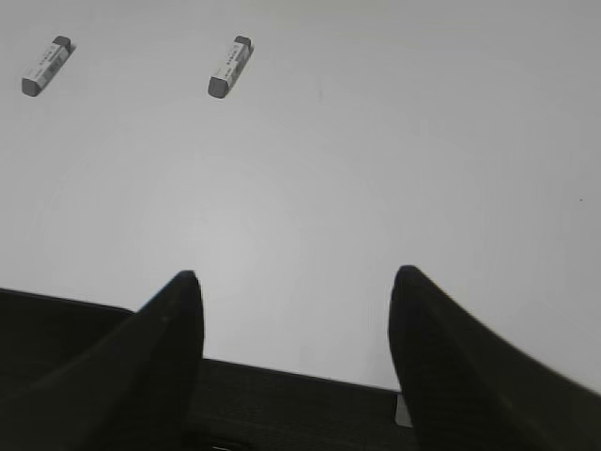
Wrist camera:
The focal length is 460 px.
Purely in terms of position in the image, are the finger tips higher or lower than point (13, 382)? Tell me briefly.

The finger tips are higher in the image.

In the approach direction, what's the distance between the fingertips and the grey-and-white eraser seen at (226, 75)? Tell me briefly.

Approx. 319 mm.

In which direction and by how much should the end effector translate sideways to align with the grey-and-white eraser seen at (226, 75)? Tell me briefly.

Approximately 56 mm left.

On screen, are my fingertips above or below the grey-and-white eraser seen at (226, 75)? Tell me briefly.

The fingertips appear below the grey-and-white eraser seen at (226, 75) in the picture.

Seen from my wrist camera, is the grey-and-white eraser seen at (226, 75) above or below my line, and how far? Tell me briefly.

Just 12 mm up.

